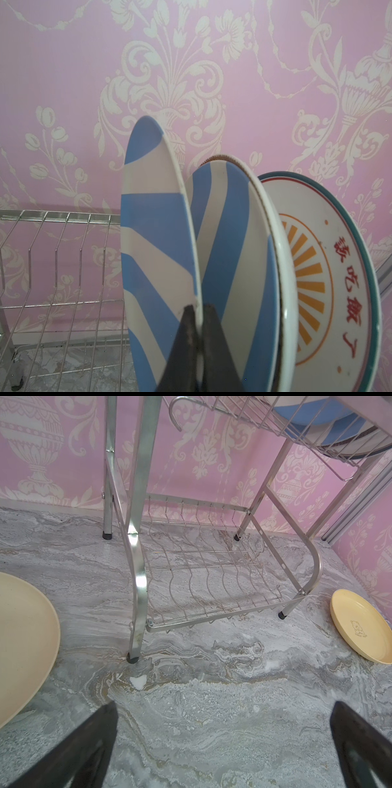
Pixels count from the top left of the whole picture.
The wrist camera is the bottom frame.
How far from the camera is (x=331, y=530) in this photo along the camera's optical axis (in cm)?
78.0

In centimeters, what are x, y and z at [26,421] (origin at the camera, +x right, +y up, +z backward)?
(-24.9, 23.8, -35.8)

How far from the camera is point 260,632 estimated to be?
1.377 feet

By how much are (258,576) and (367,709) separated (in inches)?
13.11

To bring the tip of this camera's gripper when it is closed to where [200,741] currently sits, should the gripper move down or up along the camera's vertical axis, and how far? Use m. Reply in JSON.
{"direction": "down", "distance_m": 0.128}

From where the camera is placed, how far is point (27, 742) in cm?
24.5

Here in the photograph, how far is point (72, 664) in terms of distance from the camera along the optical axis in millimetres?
296

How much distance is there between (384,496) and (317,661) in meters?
0.607

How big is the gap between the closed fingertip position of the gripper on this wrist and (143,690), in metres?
0.232

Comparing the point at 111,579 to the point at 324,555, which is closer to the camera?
the point at 111,579

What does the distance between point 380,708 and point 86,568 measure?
1.989ft

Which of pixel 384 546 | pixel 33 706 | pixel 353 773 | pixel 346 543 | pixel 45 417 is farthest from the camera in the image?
pixel 346 543

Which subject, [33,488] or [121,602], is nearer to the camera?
[121,602]

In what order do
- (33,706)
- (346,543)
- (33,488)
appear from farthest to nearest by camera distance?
(346,543)
(33,488)
(33,706)

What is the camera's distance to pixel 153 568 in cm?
42.5

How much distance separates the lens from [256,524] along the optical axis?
0.495 m

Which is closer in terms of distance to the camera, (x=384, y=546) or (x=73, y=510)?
(x=73, y=510)

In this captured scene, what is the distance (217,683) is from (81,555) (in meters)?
0.297

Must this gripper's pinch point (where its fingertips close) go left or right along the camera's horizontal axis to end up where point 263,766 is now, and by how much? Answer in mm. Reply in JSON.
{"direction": "right", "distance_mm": 80}

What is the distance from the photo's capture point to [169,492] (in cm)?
50.1

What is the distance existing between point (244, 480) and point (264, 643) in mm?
368

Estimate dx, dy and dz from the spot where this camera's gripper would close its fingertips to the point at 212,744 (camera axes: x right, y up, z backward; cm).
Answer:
(1.1, -13.5, -19.2)

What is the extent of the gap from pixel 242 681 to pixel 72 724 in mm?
226

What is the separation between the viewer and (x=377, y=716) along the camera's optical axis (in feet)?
1.279

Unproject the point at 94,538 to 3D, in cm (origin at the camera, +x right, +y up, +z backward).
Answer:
(-18.1, 9.2, -42.6)

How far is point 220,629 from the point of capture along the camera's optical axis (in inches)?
15.50

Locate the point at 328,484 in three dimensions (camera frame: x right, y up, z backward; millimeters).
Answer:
(398, 302, -607)
